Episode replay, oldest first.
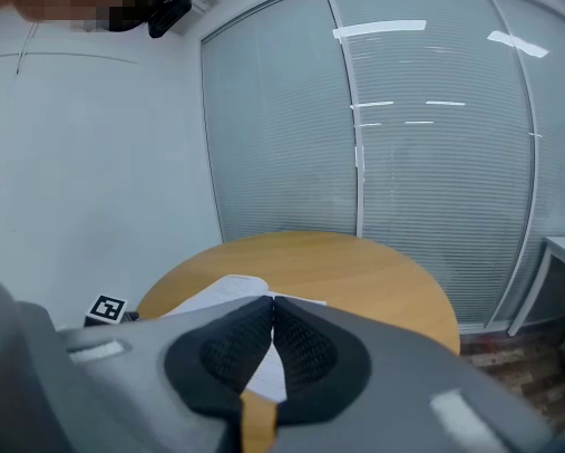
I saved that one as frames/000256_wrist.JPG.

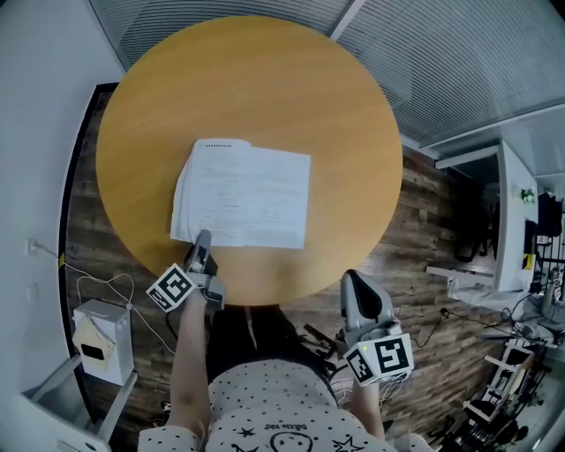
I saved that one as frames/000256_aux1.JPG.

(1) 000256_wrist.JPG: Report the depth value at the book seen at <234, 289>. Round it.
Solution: Roughly 0.45 m
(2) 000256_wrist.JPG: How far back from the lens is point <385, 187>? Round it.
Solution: Roughly 0.79 m
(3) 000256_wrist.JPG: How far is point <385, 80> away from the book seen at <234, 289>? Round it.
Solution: Roughly 1.13 m
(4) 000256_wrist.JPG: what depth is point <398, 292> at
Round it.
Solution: Roughly 0.44 m
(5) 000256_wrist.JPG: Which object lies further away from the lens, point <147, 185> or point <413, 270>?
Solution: Point <147, 185>
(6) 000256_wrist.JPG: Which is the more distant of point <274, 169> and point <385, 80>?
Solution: Point <274, 169>
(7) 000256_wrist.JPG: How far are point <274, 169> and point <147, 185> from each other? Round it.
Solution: Roughly 0.95 m
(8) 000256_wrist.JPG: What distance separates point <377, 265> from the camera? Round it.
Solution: Roughly 0.59 m
